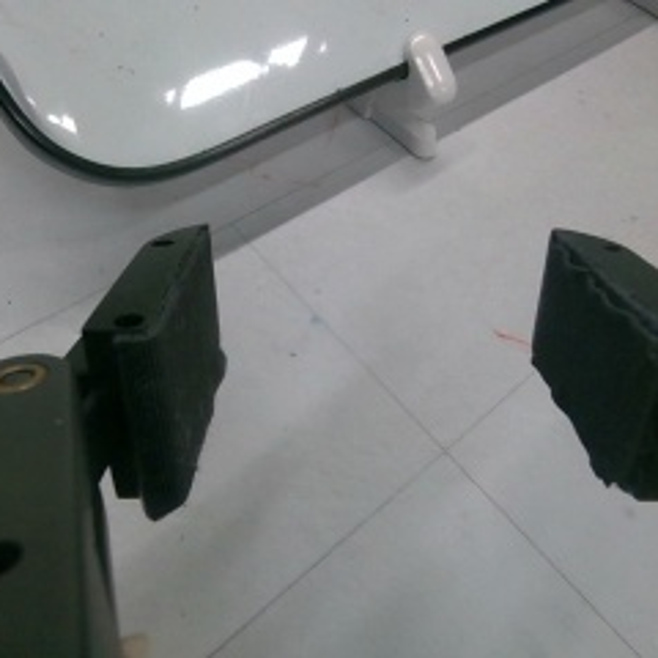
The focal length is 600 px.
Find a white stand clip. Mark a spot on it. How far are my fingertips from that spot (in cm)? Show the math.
Where the fingertips would meet: at (369, 303), depth ≈ 10.8 cm
White stand clip: at (401, 105), depth ≈ 19.8 cm
Ahead = object depth - fingertip depth = 19.8 - 10.8 = 9.0 cm
Right of the fingertips ≈ 1.5 cm
Down from the fingertips ≈ -7.0 cm
Distance = √(ahead² + right² + down²) = √(9.0² + 1.5² + (-7.0)²) = 11.5 cm
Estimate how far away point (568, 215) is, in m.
0.204
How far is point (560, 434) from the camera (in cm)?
15.8
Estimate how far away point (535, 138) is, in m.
0.225
